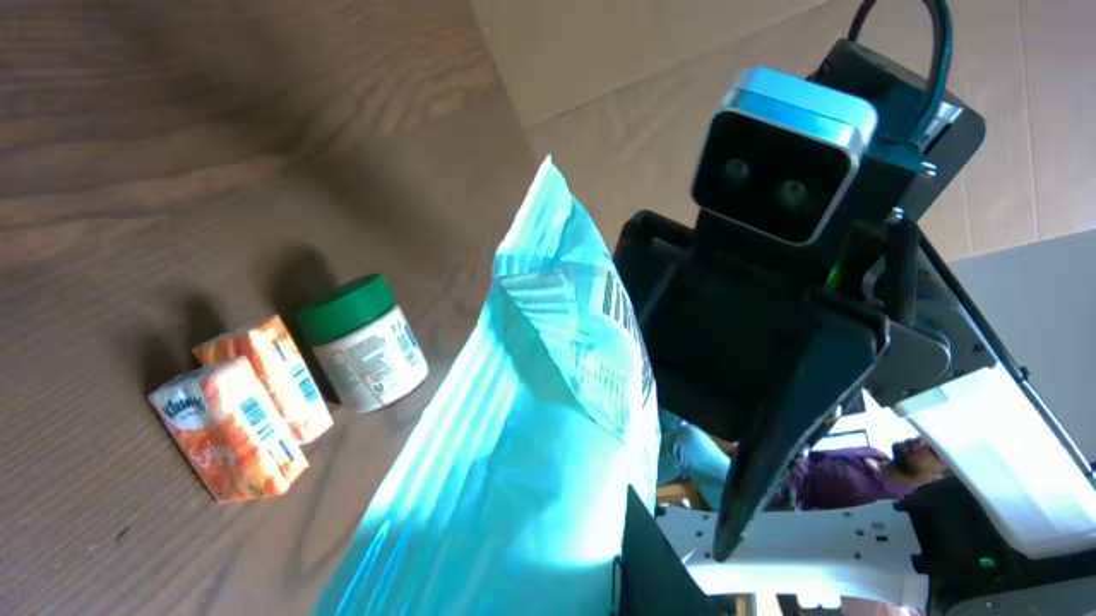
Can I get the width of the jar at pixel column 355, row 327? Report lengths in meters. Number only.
0.063

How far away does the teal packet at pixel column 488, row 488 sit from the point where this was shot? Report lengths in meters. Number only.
0.068

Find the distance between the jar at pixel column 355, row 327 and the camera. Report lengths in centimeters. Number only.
37.0

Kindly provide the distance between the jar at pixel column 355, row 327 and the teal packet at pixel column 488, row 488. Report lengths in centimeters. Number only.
32.6

